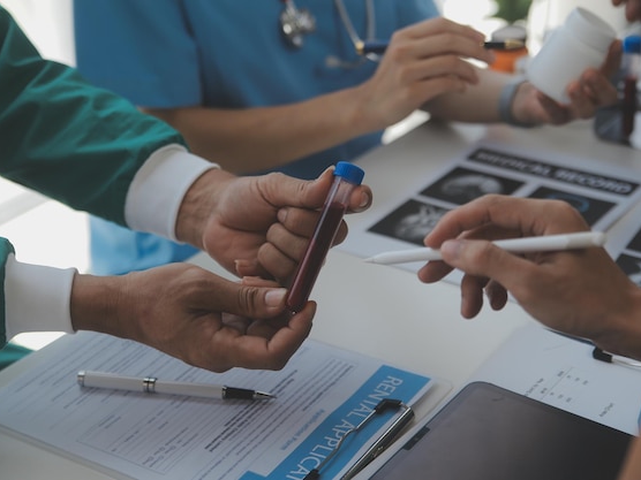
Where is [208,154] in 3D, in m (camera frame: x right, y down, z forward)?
(-0.17, -0.13, 1.31)

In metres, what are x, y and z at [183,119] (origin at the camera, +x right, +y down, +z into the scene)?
(-0.20, -0.18, 1.27)

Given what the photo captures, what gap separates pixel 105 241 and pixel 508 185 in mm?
647

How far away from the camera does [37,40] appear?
5.45ft

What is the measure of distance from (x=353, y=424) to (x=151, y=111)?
67 centimetres

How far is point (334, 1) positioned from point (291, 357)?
0.70m

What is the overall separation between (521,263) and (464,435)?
162mm

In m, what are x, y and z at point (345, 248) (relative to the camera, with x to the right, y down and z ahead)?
(0.03, 0.01, 1.06)

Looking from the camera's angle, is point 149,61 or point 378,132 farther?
point 378,132

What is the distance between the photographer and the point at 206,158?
1312 millimetres

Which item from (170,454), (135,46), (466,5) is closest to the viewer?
(170,454)

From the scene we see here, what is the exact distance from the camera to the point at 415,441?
723mm

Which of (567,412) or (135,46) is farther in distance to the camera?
(135,46)

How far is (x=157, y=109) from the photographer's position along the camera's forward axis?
1.27 meters

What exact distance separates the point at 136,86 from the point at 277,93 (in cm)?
23

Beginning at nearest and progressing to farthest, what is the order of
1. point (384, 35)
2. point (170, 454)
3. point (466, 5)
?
point (170, 454) → point (384, 35) → point (466, 5)

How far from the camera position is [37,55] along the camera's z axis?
3.44 ft

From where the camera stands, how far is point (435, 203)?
114 centimetres

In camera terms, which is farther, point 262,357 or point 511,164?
point 511,164

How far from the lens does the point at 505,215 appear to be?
2.51 ft

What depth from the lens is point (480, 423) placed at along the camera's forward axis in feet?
2.41

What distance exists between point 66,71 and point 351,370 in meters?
0.53

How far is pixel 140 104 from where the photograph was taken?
123cm
